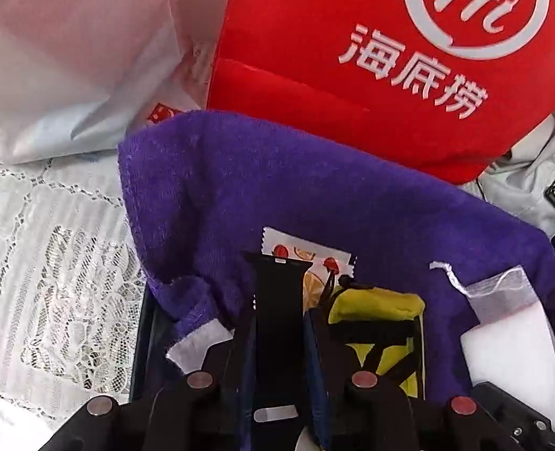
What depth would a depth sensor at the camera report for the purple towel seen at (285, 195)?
18.5 centimetres
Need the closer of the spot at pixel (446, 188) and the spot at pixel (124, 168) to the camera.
the spot at pixel (124, 168)
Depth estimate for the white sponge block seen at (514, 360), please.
13.3 centimetres
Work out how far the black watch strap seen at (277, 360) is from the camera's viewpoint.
11.5 centimetres
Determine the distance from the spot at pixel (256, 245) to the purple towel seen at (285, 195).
3.4 centimetres
